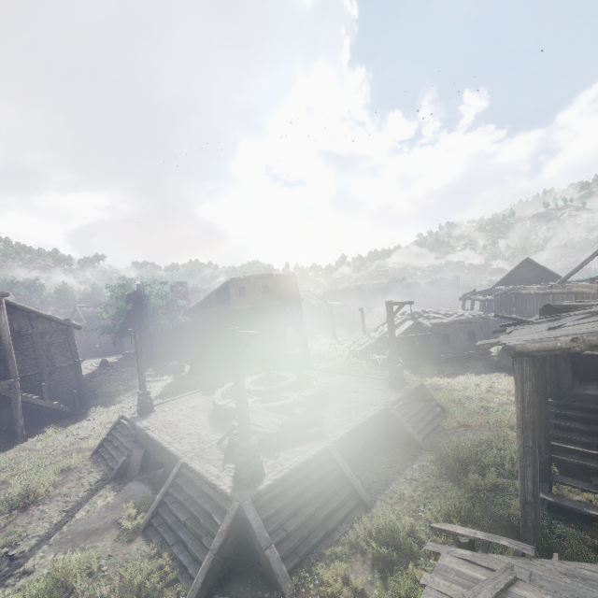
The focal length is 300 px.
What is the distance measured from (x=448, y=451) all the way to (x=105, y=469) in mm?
15358

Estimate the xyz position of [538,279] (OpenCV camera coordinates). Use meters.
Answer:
(29.61, -2.37, 36.94)

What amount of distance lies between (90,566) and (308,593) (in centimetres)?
635

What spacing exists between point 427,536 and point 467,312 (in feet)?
91.3

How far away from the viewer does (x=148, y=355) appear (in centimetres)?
3666

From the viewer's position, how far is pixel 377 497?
10.2 m

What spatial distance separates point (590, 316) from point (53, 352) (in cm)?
3087

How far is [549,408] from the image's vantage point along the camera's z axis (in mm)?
10492

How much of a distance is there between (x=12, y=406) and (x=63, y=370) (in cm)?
484

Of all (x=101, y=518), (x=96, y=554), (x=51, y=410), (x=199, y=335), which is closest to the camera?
(x=96, y=554)

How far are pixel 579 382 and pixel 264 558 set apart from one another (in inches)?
495

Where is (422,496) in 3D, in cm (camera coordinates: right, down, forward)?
(412, 658, 996)

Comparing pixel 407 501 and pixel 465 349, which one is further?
pixel 465 349

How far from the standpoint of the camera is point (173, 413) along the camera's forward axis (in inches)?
639

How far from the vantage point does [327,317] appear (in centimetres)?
6994

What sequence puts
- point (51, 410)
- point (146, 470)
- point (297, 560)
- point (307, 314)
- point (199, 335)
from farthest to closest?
point (307, 314), point (199, 335), point (51, 410), point (146, 470), point (297, 560)

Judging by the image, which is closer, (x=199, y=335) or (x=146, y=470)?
(x=146, y=470)

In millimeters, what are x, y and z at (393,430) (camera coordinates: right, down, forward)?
(4356, 6030, 13734)

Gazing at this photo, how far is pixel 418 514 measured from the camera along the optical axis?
9.30 meters

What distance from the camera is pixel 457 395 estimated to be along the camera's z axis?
61.1ft

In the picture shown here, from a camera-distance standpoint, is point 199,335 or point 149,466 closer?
point 149,466

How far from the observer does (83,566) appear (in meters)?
8.58

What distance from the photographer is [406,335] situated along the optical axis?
84.6 feet
